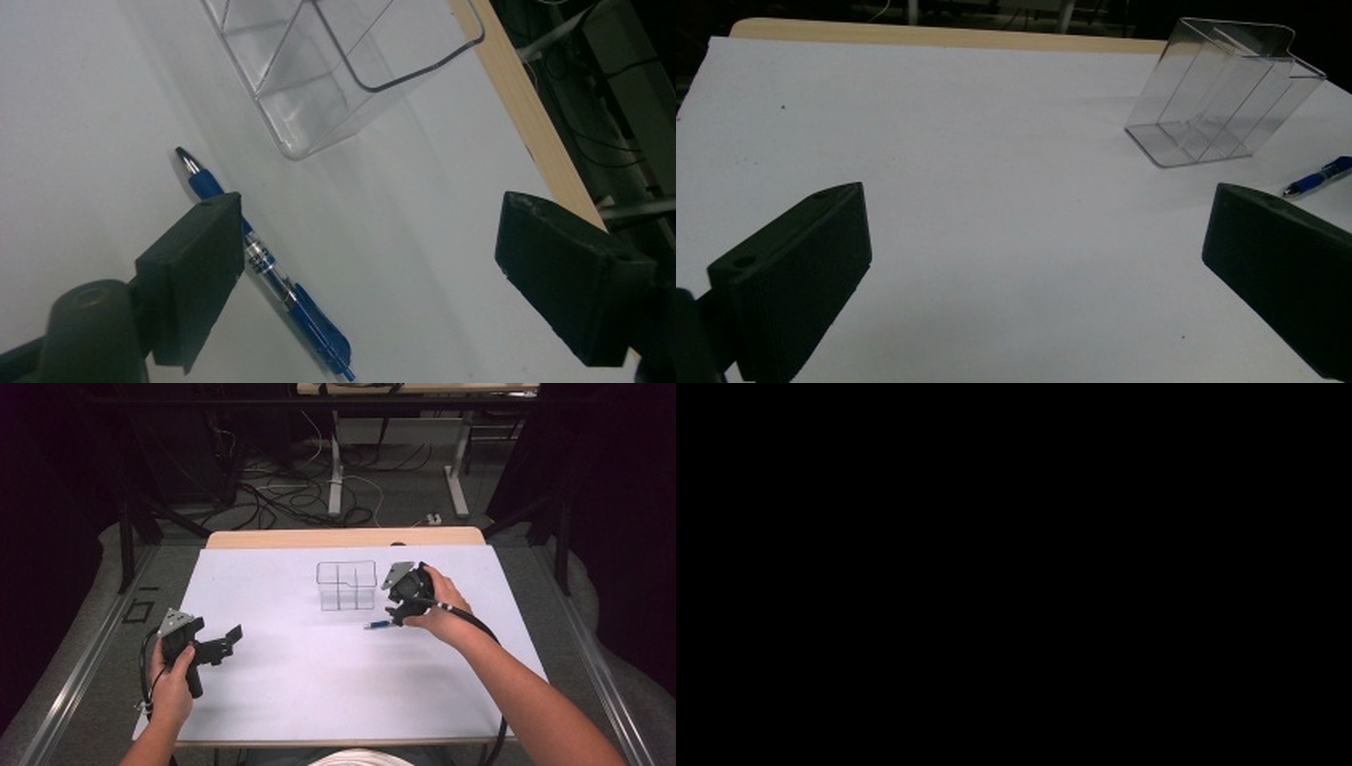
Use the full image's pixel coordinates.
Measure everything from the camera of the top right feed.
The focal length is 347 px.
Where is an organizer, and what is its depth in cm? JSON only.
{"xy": [1218, 96], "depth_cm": 26.1}
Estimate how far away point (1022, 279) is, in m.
0.202
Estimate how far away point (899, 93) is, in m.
0.305
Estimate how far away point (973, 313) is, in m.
0.182
